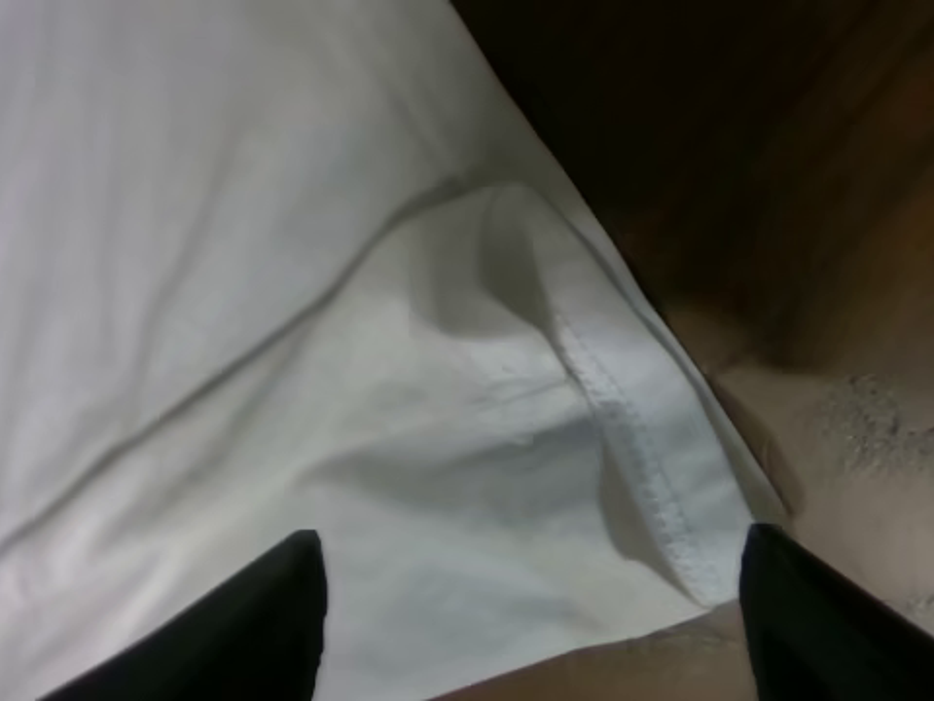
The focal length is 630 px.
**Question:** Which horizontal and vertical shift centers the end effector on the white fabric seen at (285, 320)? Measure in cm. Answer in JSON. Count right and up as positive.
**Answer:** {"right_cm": -6.2, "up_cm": 1.1}

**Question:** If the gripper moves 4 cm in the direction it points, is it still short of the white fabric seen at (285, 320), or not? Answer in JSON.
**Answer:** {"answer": true}

